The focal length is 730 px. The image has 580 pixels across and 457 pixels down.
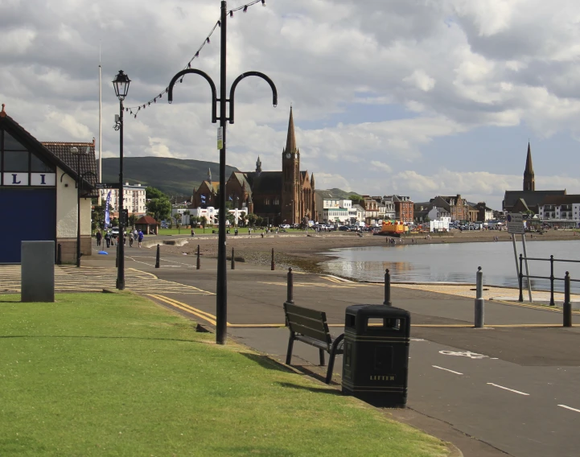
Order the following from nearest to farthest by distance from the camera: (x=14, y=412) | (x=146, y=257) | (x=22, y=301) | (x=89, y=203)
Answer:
1. (x=14, y=412)
2. (x=22, y=301)
3. (x=89, y=203)
4. (x=146, y=257)

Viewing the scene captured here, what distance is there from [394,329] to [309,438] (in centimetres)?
283

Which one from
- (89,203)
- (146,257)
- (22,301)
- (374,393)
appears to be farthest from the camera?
(146,257)

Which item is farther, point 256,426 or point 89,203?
point 89,203

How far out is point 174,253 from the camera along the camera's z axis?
64.0 meters

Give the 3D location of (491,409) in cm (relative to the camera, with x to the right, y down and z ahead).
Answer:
(256, 229, 923)

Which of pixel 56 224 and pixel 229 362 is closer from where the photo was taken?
pixel 229 362

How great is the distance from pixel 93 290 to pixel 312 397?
53.2 ft

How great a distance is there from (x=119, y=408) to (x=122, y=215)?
21.3 metres

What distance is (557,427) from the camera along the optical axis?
8.36 m

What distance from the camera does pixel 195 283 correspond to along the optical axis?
95.3 feet

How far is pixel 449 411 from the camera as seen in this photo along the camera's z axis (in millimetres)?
9109

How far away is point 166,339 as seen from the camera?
13.0 meters

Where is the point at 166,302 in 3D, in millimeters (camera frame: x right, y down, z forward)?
(-3566, 2132, 21109)

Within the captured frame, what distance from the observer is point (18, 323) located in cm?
1390

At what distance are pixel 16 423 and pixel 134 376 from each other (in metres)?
2.52

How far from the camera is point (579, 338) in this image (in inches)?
622

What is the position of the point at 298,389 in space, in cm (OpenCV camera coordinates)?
(10, 207, 935)

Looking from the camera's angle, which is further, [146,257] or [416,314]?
[146,257]

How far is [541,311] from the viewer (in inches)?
833

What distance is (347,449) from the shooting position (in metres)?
6.59

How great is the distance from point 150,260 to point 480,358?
124ft

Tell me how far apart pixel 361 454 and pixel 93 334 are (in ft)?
24.8
